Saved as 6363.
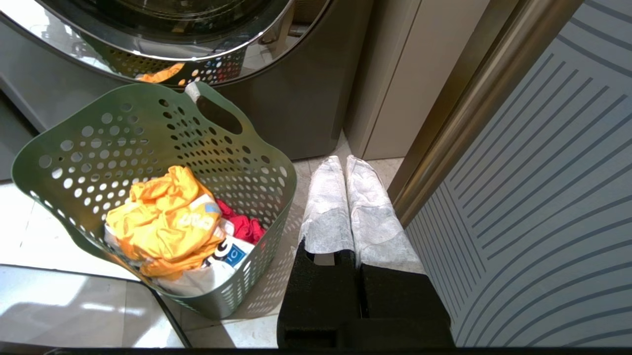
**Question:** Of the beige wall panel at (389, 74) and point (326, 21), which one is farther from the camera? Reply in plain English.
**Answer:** The more distant is the beige wall panel at (389, 74).

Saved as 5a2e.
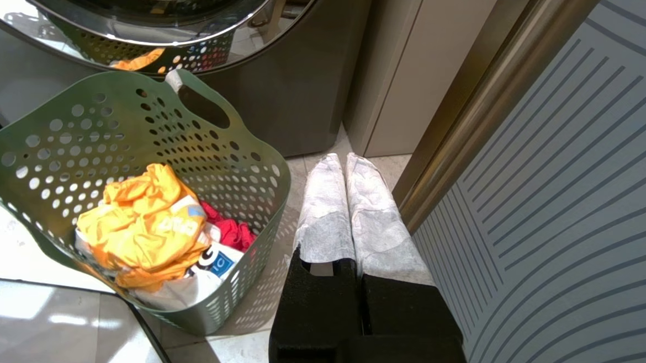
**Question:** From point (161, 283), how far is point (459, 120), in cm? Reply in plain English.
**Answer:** Roughly 55.6 cm.

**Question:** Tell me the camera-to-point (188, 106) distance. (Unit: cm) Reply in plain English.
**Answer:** The depth is 57.0 cm.

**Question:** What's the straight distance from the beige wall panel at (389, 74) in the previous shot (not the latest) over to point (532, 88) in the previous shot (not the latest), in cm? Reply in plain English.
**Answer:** It's about 44.5 cm.

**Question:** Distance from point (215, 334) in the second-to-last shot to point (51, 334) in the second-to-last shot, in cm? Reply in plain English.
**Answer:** 30.4 cm or so.

